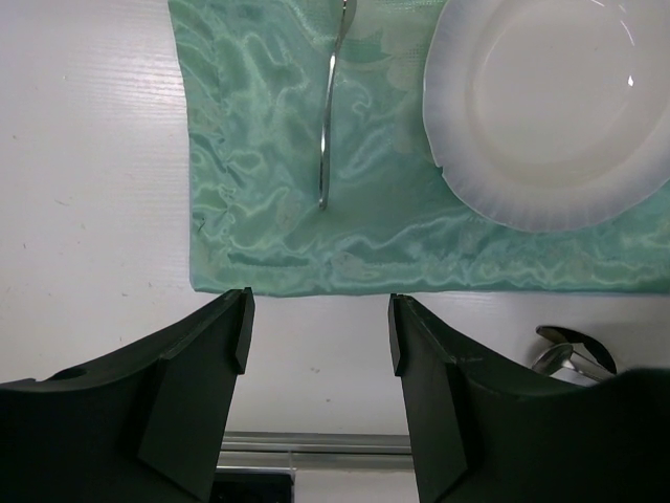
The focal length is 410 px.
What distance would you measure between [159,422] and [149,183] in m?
0.289

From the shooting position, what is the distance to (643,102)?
29.4 centimetres

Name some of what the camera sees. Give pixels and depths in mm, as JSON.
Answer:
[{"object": "spoon", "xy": [564, 349], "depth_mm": 393}, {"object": "plate", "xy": [555, 105], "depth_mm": 301}, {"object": "mat", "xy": [263, 157], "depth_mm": 316}, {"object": "fork", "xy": [326, 136], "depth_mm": 310}]

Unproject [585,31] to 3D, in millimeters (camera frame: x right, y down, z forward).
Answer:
(174, -155, 283)

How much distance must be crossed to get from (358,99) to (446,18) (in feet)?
0.253

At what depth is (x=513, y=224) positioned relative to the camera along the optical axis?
0.308m

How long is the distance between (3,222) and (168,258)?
0.137m

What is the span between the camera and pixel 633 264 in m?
0.355

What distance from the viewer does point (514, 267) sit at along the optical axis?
35.3cm

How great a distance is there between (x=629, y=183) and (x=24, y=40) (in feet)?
1.473

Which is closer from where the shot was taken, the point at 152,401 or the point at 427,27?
the point at 152,401

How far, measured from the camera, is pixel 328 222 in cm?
33.5

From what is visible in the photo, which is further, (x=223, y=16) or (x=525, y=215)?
(x=525, y=215)

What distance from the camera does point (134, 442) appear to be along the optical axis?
0.070 m

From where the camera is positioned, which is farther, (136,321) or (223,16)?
(136,321)

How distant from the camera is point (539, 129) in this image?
307 millimetres

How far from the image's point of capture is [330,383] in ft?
1.347

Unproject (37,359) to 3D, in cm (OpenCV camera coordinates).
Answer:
(-28.9, 10.1, 39.4)
